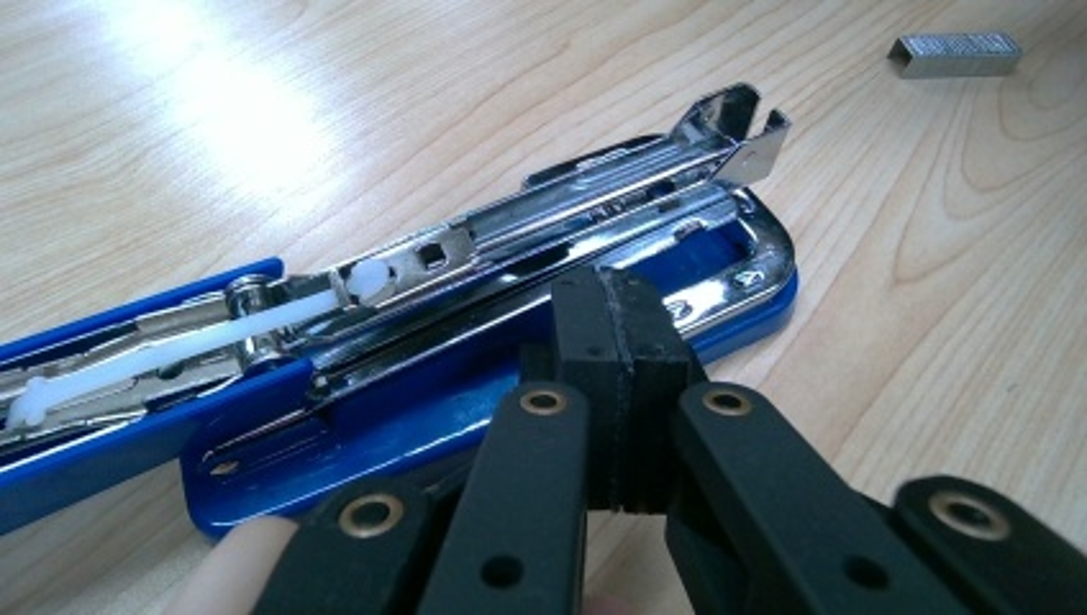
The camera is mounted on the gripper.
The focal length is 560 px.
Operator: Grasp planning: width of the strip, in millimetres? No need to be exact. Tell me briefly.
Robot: About 13 millimeters, judging by the image.
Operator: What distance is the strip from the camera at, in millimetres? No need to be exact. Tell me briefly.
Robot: Roughly 178 millimeters.
